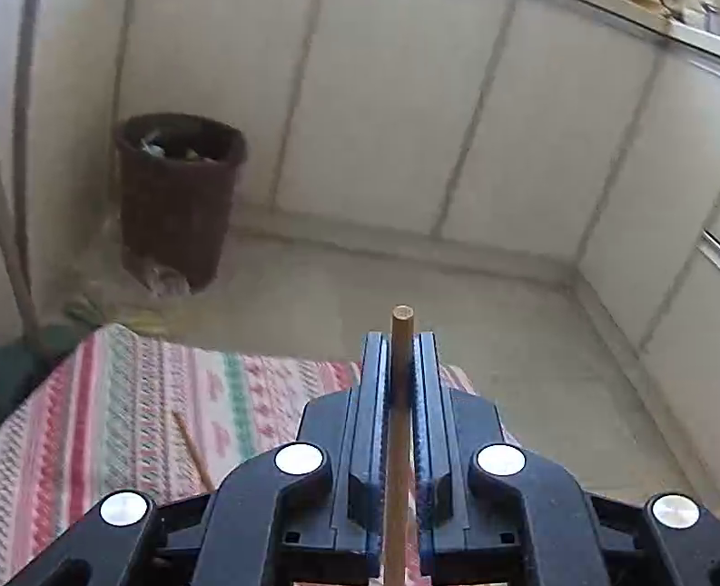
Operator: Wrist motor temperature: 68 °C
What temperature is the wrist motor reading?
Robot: 68 °C
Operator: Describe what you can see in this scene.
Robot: A black two-jawed gripper holds a thin wooden stick upright above a surface covered with a striped, patterned cloth. Beyond it is a tiled floor with a dark bin standing near pale cabinet-like panels. Another thin stick lies on the cloth.
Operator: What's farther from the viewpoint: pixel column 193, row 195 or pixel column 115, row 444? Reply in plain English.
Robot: Pixel column 193, row 195 sits farther back.
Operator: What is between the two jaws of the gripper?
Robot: A thin wooden stick
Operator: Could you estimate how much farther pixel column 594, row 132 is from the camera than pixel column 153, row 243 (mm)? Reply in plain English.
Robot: My estimate is 213mm.
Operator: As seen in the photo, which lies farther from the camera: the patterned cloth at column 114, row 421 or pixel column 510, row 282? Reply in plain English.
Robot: Pixel column 510, row 282 is further.
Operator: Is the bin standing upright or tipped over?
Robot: Upright
